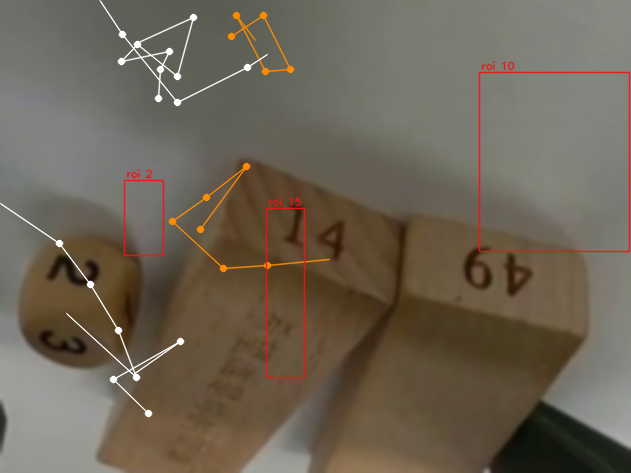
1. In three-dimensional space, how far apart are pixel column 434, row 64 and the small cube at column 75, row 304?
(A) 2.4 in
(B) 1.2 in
(A)
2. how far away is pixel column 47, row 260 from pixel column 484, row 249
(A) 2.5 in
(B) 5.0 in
(A)
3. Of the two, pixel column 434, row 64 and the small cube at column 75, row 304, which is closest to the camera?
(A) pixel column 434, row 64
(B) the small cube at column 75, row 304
(A)
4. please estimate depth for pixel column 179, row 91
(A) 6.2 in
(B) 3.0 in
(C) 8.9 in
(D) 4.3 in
(D)
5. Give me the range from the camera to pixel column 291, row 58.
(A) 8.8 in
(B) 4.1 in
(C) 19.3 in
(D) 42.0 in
(B)
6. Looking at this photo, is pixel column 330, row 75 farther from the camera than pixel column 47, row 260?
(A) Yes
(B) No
(B)
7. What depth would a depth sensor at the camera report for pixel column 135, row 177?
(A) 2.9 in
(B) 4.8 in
(B)
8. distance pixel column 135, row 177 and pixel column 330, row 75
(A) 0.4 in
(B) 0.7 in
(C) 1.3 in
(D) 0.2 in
(C)
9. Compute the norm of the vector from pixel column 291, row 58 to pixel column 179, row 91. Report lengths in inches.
0.6 in
